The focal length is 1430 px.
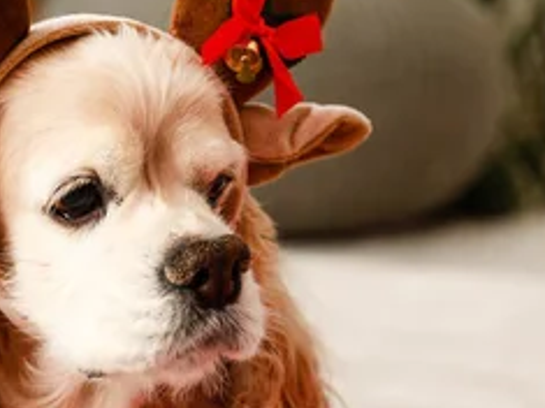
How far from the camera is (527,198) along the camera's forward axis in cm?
307

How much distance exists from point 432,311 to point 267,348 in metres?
1.33

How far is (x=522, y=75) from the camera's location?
132 inches

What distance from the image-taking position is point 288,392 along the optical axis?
3.55ft

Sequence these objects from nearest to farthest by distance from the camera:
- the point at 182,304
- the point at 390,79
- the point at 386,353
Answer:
the point at 182,304, the point at 386,353, the point at 390,79

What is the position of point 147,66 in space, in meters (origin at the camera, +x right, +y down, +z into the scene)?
(-0.09, -0.09, 0.97)

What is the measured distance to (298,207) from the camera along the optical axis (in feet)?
8.59

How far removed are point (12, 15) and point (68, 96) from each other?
0.24ft

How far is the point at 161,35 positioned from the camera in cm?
101

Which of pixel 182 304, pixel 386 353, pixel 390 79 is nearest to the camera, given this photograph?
pixel 182 304

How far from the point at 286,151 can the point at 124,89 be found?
0.17m

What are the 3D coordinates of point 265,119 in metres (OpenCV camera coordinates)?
(-0.01, -0.06, 1.09)

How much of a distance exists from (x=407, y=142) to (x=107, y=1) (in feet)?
1.97

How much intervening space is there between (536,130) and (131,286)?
2518mm

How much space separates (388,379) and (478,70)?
889 millimetres

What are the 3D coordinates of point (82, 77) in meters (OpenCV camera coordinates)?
(-0.13, -0.09, 0.96)

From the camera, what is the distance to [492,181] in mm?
2965

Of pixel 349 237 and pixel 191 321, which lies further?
pixel 349 237

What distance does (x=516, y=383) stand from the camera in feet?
6.68

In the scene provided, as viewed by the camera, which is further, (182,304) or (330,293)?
(330,293)

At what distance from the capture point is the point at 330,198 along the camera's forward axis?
8.59 ft

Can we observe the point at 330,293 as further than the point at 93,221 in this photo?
Yes

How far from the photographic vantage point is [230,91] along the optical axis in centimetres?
106
